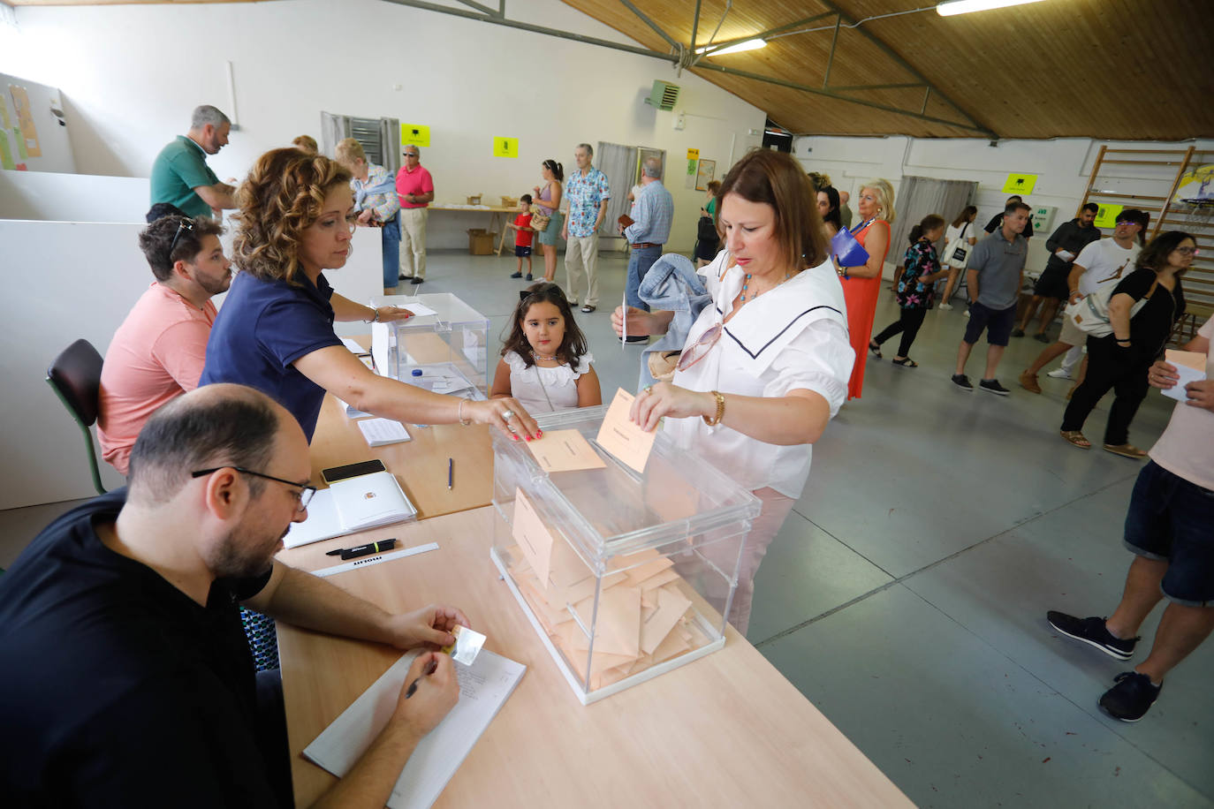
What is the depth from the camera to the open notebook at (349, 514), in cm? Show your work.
Edges: (283, 540), (415, 508)
Real size across the view: about 34.8 cm
Size in the image = sqrt((415 - 283)^2 + (540 - 508)^2) = 136 px
Focal length: about 580 px
Distance = focal length * real size / size in the image = 580 * 34.8 / 136 = 148.4 cm
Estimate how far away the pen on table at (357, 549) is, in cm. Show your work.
Edges: (327, 555), (396, 541)
Real size across the view: about 16.3 cm
Size in the image = sqrt((396 - 327)^2 + (555 - 541)^2) = 70 px
Distance = focal length * real size / size in the image = 580 * 16.3 / 70 = 135.1 cm
